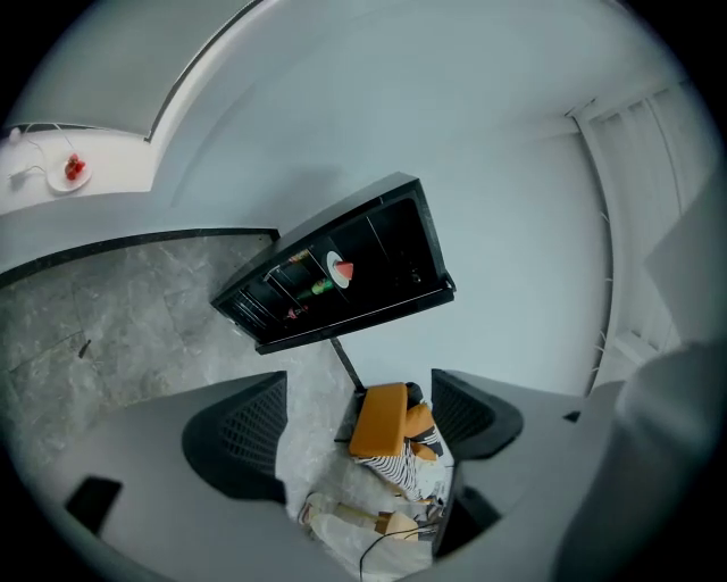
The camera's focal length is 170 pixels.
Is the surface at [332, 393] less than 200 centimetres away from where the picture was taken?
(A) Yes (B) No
(A) Yes
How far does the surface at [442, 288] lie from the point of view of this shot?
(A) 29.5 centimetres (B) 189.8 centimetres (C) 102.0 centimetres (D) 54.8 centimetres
(D) 54.8 centimetres
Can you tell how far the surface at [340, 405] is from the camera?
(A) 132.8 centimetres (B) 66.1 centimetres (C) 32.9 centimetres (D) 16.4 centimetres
(A) 132.8 centimetres
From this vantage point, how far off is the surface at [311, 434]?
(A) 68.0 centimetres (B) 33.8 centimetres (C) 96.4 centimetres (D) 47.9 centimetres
(C) 96.4 centimetres
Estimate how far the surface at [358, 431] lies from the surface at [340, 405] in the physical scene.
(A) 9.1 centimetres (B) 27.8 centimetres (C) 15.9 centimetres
(B) 27.8 centimetres
